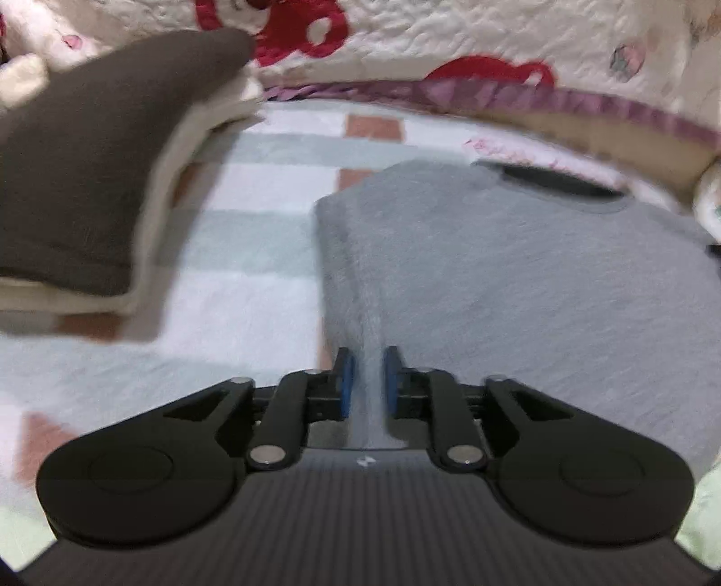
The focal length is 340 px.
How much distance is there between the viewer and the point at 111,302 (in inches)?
6.42

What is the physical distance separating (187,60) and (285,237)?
0.566 ft

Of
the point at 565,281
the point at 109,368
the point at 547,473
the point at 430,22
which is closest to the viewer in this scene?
the point at 547,473

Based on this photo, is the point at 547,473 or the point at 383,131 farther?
the point at 383,131

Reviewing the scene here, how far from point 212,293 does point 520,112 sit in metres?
0.464

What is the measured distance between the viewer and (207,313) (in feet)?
0.644

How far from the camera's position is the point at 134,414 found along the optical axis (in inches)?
5.88

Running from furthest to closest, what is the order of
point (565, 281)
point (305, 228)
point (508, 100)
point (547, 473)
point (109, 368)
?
point (508, 100)
point (305, 228)
point (565, 281)
point (109, 368)
point (547, 473)

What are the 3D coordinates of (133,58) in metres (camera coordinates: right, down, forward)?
(-0.174, -0.169, 0.168)

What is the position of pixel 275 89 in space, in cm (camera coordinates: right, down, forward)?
(-12.4, -26.9, 40.6)

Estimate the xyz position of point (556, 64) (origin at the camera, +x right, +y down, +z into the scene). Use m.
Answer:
(0.268, -0.309, 0.347)

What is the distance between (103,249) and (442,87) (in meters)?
0.436

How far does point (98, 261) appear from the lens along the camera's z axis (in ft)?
0.461

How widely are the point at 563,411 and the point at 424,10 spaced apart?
44.9cm

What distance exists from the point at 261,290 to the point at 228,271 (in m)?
0.030

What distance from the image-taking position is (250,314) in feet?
0.656

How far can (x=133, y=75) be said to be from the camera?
6.36 inches

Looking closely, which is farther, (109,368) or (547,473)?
(109,368)

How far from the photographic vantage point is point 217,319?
0.639ft

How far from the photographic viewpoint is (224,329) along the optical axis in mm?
191

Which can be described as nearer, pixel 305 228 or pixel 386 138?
pixel 305 228

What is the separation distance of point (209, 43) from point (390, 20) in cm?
23.1

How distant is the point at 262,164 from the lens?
0.298 meters
